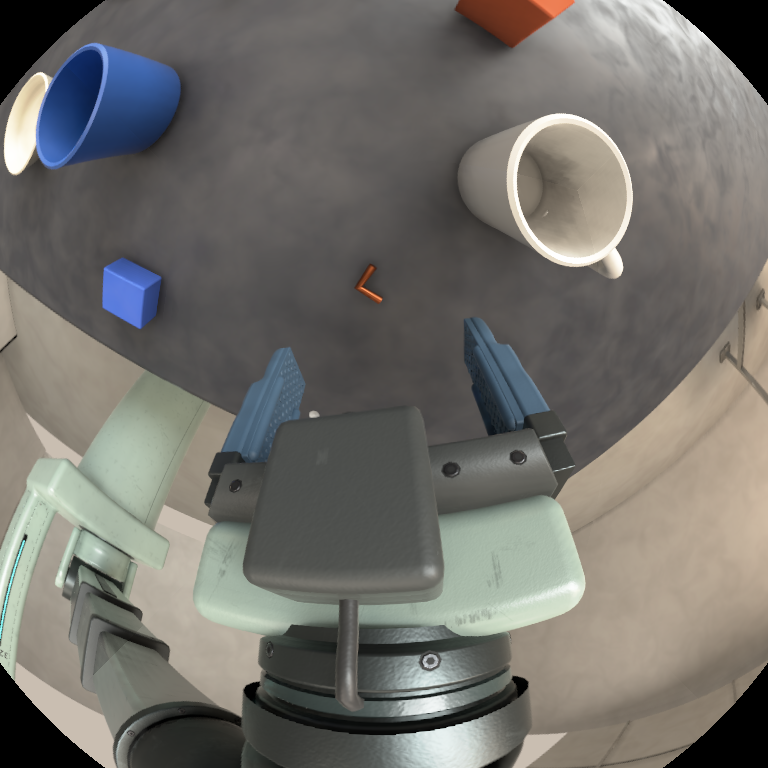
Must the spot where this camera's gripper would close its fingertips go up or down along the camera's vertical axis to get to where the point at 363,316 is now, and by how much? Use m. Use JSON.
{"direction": "up", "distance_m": 0.031}

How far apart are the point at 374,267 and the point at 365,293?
1.9cm

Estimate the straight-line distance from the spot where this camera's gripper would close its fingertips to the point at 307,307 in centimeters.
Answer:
7.5

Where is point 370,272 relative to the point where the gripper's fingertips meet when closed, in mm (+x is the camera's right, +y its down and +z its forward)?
(-6, -55, 18)

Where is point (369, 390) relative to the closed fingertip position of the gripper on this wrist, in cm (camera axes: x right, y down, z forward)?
(-1.0, 2.3, 8.9)

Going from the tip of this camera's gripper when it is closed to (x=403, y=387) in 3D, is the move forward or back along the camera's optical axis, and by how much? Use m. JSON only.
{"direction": "forward", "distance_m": 0.088}

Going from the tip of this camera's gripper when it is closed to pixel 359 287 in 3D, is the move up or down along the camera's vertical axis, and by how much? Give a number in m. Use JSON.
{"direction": "up", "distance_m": 0.047}

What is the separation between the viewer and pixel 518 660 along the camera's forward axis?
2.349m

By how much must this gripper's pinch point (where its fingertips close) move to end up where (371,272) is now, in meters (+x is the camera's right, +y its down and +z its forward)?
(-0.005, -0.055, 0.018)

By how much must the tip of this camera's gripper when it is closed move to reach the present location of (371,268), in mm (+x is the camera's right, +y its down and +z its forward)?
(-5, -57, 16)

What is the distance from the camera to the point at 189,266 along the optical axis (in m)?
0.166

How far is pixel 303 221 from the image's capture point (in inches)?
6.14

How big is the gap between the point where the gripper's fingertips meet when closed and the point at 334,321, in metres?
0.064

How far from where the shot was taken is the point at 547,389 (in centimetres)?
25.1

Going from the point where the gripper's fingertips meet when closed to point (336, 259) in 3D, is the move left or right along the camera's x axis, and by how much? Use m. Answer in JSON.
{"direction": "left", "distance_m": 0.028}

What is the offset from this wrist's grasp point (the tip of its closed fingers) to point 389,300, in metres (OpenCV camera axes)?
(0.007, -0.041, 0.037)

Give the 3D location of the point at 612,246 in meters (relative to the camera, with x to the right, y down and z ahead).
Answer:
(0.101, -0.061, 0.087)

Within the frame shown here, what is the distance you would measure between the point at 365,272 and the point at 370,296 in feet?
0.056

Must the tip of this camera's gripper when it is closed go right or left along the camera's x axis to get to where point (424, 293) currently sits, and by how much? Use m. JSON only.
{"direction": "right", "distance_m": 0.031}
